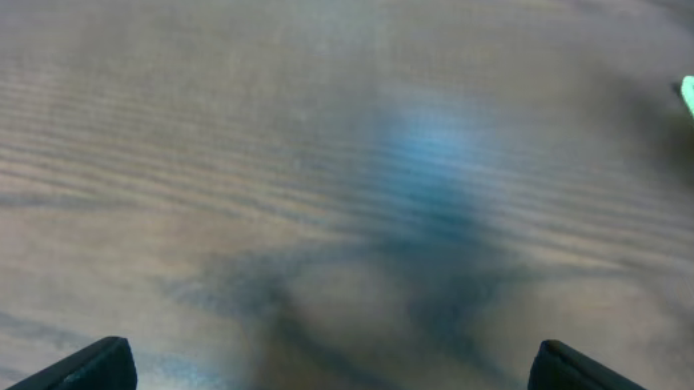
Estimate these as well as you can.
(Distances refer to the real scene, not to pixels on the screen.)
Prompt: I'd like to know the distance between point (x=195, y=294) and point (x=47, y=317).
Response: Around 2.6 inches, point to point.

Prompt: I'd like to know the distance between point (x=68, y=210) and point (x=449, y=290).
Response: Around 7.4 inches, point to point.

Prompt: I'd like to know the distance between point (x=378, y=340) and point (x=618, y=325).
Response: Around 4.4 inches, point to point.

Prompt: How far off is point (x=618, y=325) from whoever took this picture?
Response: Close to 7.9 inches.

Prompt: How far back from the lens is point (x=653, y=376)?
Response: 7.6 inches from the camera.

